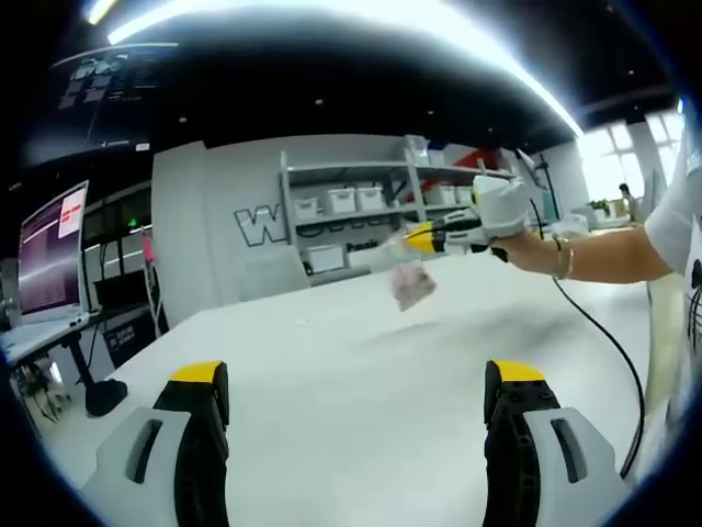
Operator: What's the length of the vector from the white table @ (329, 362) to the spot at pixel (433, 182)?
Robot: 3865 mm
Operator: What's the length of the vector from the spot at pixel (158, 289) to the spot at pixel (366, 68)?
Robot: 3627 mm
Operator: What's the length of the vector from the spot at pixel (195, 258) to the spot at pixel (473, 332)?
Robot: 2962 mm
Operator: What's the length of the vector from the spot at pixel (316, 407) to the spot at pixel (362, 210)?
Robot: 2500 mm
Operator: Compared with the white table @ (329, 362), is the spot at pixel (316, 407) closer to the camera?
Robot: yes
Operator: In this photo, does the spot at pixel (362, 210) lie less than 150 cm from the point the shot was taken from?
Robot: no
